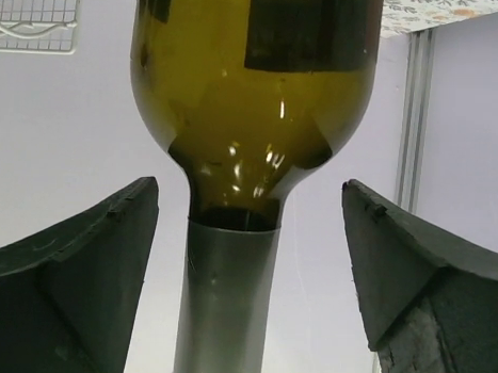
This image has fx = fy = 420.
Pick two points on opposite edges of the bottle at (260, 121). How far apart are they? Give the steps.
Physical span ~ 6.1 cm
Edge pixels: (139, 108), (352, 132)
Apparent span = sqrt((352 - 139)**2 + (132 - 108)**2) = 214 px
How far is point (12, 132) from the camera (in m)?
0.531
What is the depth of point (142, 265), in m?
0.126
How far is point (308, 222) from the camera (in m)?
0.705
